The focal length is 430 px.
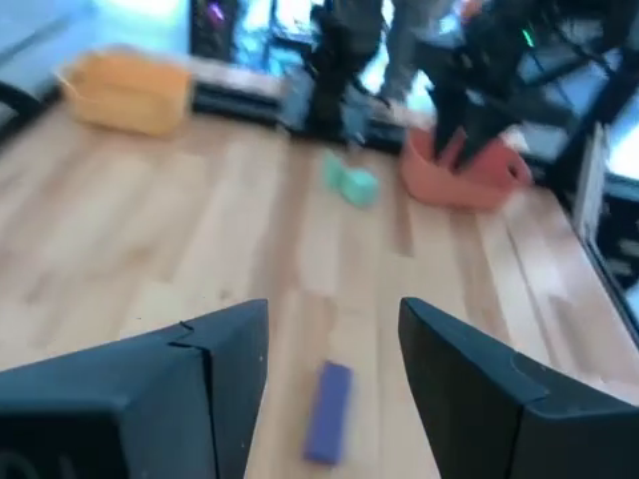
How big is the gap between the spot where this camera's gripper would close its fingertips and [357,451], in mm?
248

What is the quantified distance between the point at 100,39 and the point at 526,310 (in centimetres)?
302.1

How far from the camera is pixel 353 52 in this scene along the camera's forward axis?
0.554m

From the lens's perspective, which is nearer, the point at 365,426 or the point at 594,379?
the point at 365,426

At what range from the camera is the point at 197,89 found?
639mm

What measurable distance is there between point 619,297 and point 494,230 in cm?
15.3

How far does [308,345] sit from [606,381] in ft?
0.937

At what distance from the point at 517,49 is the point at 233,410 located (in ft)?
1.388

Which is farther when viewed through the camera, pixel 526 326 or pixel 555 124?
pixel 526 326

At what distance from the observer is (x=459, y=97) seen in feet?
1.453

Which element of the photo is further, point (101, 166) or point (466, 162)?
point (101, 166)

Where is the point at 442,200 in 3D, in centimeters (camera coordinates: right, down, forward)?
(15.8, -5.1, 56.9)

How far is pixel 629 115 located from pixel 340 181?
39.8cm

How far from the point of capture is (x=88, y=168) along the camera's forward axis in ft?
1.587

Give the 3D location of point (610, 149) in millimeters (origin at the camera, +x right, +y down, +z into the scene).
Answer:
(394, -122, 607)

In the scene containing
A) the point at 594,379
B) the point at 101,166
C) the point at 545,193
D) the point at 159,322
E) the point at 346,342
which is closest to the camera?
the point at 159,322

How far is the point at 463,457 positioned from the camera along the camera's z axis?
7.5 cm

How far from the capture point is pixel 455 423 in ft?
0.254

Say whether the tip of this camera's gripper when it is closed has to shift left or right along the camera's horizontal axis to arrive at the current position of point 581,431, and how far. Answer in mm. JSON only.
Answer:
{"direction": "right", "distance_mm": 25}

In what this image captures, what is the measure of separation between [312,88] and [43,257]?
1.342 feet

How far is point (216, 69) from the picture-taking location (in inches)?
29.36

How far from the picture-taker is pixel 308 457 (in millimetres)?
303

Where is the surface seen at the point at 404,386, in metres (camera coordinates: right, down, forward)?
(0.070, 0.124, 0.364)

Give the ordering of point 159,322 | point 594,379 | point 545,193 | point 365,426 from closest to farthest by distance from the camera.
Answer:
point 365,426, point 159,322, point 594,379, point 545,193

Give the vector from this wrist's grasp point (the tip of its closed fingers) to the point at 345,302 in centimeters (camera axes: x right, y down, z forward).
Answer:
(2.1, 4.1, 30.9)

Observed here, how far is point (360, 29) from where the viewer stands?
0.540 m

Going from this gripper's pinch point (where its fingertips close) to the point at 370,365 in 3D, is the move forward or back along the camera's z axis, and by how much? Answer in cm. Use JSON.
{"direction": "forward", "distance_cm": 26.3}
